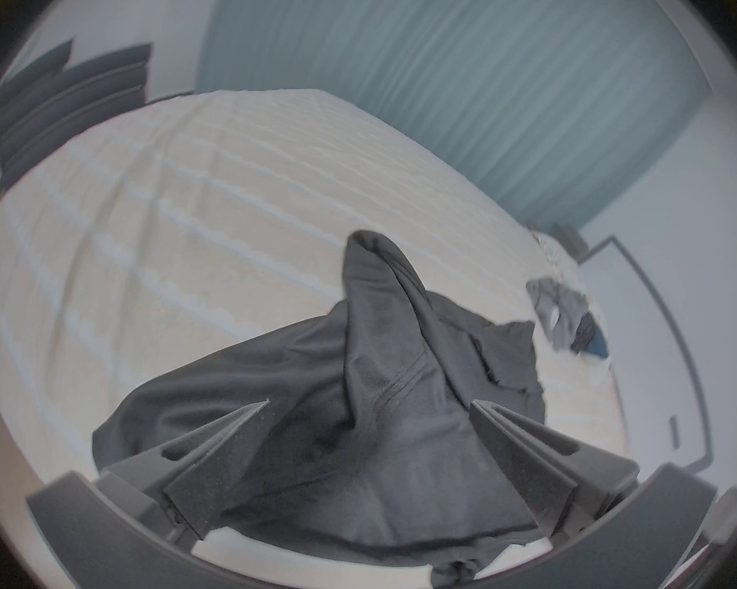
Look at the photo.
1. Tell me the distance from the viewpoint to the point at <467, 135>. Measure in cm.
approx. 106.5 centimeters
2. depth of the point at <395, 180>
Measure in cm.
approx. 48.0 centimeters
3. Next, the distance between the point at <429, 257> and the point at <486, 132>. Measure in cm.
approx. 128.9 centimeters
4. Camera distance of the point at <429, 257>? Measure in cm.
approx. 35.3 centimeters
